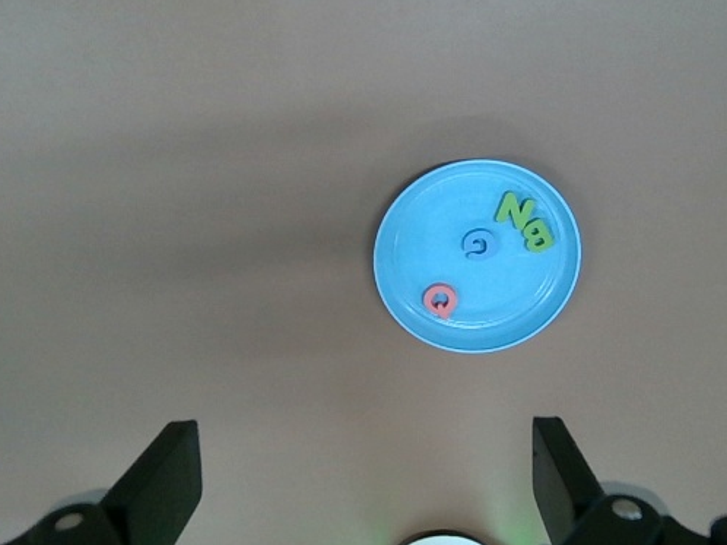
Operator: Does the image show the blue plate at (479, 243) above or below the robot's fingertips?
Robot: above
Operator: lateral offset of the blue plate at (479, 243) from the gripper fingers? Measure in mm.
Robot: 88 to the right
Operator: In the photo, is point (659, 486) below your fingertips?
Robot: yes
